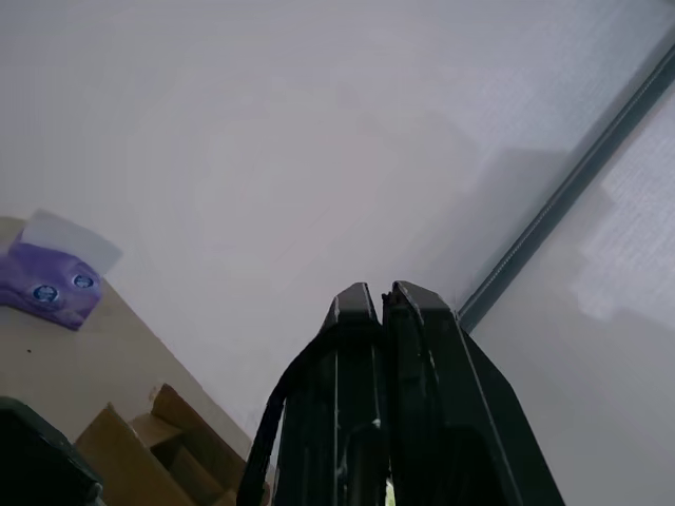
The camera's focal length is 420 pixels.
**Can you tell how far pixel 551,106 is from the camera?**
0.686 meters

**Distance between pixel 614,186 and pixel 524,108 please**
0.192 meters

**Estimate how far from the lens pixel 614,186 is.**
0.665 meters

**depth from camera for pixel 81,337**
0.484 meters

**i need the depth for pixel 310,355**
0.072 meters

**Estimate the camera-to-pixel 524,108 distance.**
0.690 meters

